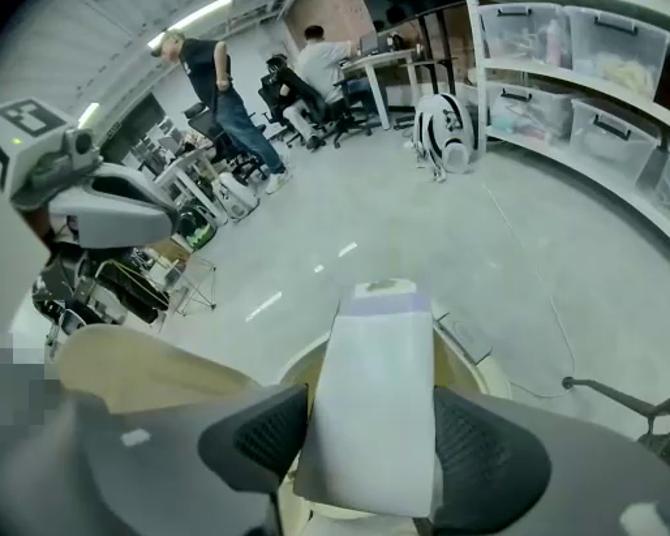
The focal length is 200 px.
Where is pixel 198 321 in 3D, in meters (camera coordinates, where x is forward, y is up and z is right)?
(1.169, -0.323, -0.904)

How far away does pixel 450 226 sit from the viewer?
0.755 metres

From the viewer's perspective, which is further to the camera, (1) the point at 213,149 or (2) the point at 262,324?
(1) the point at 213,149

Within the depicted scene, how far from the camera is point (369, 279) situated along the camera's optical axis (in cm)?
76.9

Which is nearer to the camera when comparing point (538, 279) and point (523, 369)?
point (523, 369)

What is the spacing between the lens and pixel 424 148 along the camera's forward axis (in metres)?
1.041

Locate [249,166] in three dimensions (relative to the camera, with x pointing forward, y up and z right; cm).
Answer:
(300.2, 163.5, -140.4)

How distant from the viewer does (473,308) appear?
0.520 m

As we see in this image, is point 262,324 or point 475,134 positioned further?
point 475,134

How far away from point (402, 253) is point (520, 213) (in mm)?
592

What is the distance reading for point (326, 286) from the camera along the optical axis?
84.8 cm

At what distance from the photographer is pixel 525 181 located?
28.20 inches

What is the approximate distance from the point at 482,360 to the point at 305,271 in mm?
866

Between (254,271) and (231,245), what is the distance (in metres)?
0.574

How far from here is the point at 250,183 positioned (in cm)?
243.2

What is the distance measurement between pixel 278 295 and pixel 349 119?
6.817 feet

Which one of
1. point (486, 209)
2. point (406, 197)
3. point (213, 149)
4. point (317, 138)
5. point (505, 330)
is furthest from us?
point (213, 149)

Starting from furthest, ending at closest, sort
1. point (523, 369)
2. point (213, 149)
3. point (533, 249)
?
1. point (213, 149)
2. point (533, 249)
3. point (523, 369)

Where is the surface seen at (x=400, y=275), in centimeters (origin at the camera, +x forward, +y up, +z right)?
(71.4, -2.7, 24.9)

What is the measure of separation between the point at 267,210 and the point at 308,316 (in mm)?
1167

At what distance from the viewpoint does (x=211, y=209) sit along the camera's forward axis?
6.087 feet

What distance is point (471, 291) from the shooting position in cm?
55.4

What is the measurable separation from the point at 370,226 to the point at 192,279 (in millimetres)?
1584
